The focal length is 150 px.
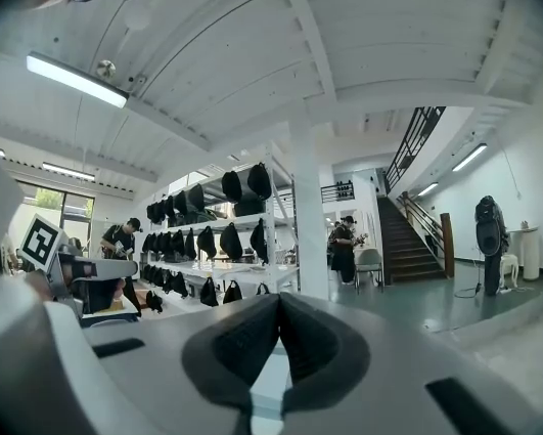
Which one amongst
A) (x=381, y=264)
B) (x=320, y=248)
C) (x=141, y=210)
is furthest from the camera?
(x=141, y=210)

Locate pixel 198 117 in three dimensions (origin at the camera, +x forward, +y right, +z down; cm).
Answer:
(173.0, -96.5, -131.3)

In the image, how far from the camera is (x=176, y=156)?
253.5 centimetres

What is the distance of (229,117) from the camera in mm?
1800

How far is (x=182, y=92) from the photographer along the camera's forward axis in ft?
4.320

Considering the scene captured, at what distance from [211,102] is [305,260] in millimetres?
2028

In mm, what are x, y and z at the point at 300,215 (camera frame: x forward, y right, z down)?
(1378, 259, -19)

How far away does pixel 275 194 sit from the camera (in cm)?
108.7

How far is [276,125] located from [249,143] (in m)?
0.489

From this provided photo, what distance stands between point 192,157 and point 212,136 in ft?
1.922

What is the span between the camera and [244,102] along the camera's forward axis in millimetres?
1588

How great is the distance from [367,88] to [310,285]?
6.892 ft

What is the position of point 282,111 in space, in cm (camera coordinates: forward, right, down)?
(165.2, 12.5, -129.1)

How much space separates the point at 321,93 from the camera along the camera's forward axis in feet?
4.723

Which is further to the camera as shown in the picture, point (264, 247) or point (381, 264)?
point (381, 264)

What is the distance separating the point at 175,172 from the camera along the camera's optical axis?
9.071 feet

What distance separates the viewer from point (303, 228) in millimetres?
1348

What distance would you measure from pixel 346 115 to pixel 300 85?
60.2 centimetres

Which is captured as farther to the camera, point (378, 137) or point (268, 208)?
point (378, 137)

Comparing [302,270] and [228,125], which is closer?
[302,270]

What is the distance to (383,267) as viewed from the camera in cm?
237.8

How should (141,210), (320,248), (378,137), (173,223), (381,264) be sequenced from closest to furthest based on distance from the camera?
(320,248) → (173,223) → (381,264) → (141,210) → (378,137)

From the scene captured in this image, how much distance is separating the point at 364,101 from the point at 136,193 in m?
5.717
